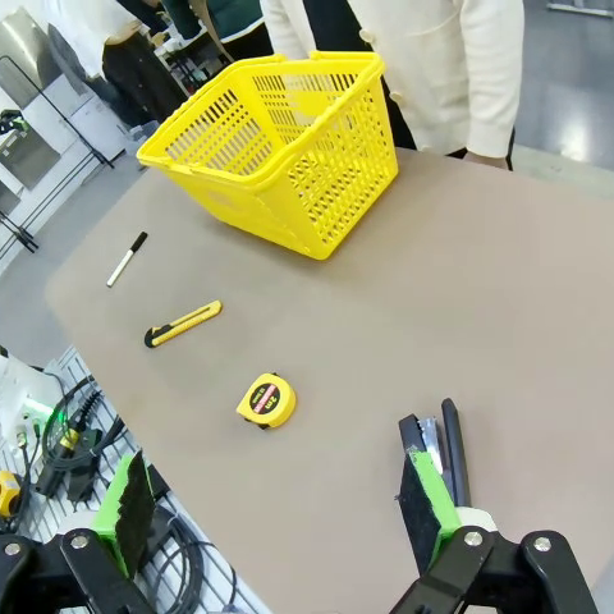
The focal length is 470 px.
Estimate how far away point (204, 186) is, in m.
0.63
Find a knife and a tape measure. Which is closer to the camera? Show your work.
Knife: at (181, 322), depth: about 69.7 cm
Tape measure: at (266, 401), depth: about 51.9 cm
Comparison: 51.9 < 69.7
Closer to the camera: tape measure
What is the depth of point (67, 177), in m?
4.13
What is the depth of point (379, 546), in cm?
38.7
